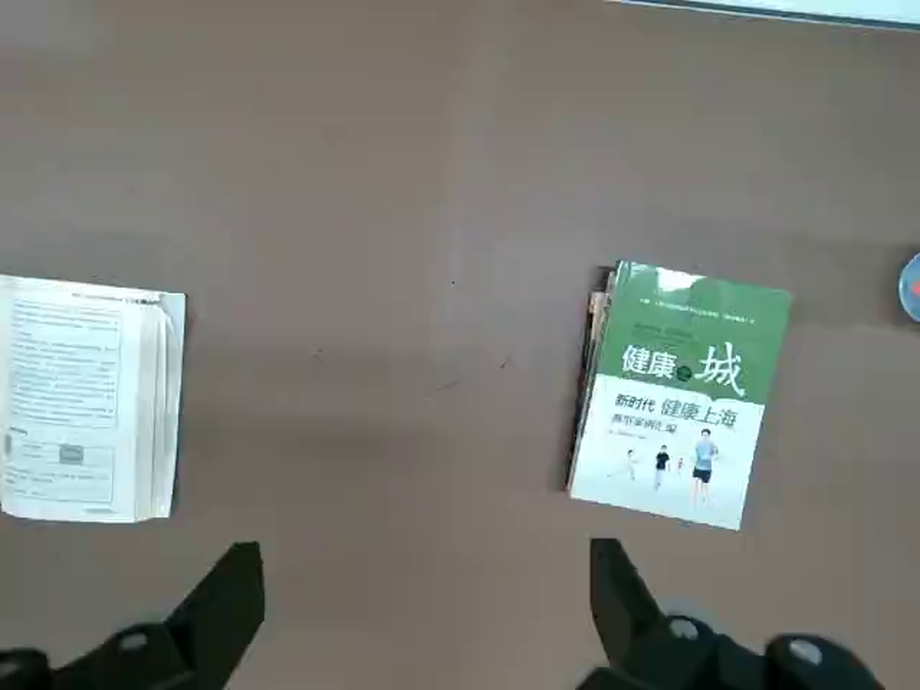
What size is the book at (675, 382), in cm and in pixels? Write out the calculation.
Real span ≈ 23.9 cm
Edge pixels: (651, 512), (695, 275)
Span in the image = √((695 − 651)² + (512 − 275)²) = 241 px
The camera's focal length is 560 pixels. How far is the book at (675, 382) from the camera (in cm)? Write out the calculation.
Distance = focal length × real span ÷ span in the image = 560 × 23.9 ÷ 241 = 55.5 cm
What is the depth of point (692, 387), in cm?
54.3
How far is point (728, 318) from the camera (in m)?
0.537
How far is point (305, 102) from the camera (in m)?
0.562
